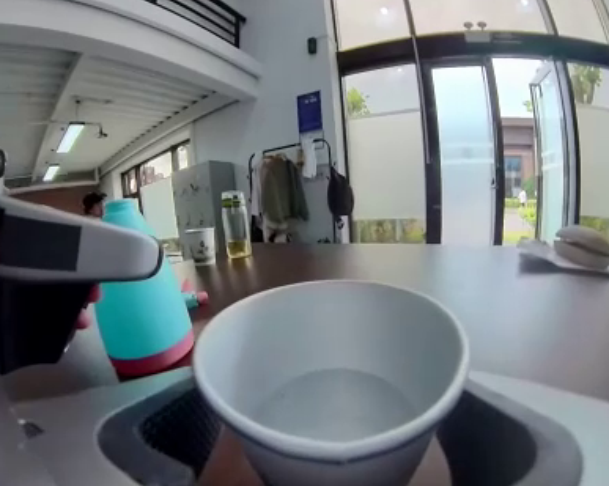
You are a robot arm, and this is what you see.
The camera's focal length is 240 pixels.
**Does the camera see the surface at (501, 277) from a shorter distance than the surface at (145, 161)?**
yes

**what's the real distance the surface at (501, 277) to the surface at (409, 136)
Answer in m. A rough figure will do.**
2.6 m

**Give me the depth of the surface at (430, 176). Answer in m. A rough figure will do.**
2.3 m

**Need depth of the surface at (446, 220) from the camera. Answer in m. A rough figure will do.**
2.3 m

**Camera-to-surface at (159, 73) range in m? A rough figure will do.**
2.3 m

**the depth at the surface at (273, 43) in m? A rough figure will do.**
2.6 m

